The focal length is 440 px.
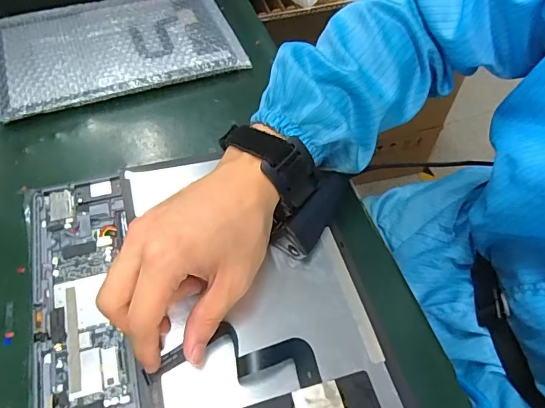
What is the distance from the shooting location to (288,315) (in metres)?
0.319

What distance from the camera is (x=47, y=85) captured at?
0.464 metres

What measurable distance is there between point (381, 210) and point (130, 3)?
1.414ft

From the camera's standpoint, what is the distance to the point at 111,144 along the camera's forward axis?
17.31 inches

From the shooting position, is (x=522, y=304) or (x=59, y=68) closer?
(x=522, y=304)

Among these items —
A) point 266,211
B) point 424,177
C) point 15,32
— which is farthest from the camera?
point 424,177

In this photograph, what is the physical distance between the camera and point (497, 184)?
0.330 meters

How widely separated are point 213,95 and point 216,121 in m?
0.043

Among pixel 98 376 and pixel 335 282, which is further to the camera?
pixel 335 282

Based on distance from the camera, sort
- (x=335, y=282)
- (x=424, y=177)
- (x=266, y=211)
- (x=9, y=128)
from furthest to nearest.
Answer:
(x=424, y=177), (x=9, y=128), (x=335, y=282), (x=266, y=211)

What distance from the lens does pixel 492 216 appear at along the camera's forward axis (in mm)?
338

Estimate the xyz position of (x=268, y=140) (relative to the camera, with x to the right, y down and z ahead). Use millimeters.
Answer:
(-3, -44, 306)

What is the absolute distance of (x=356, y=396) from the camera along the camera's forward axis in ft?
0.961

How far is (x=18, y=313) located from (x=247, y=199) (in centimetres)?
20.7

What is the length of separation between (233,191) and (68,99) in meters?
0.267

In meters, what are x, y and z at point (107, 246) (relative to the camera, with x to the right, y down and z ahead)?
(-0.130, 0.034, 0.348)

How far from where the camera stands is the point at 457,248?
17.95 inches

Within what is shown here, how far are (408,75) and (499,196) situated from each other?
0.120 metres

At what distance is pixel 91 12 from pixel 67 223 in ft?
1.033

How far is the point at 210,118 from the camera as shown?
469mm

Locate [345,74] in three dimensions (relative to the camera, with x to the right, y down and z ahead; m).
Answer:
(0.053, -0.094, 0.316)

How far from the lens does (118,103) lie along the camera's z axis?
18.83 inches

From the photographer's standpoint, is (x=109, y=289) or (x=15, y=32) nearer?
(x=109, y=289)
